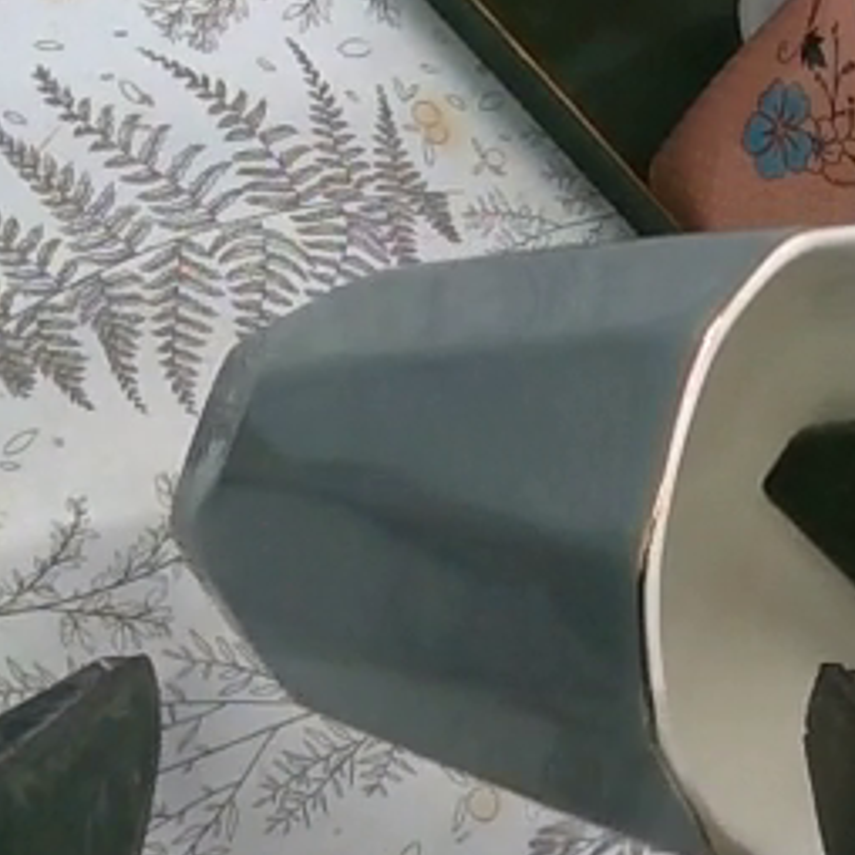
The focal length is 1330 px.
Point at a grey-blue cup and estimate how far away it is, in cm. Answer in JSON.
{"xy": [472, 509], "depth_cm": 15.4}
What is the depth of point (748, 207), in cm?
37.2
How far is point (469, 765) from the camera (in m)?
0.18
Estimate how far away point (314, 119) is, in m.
0.36
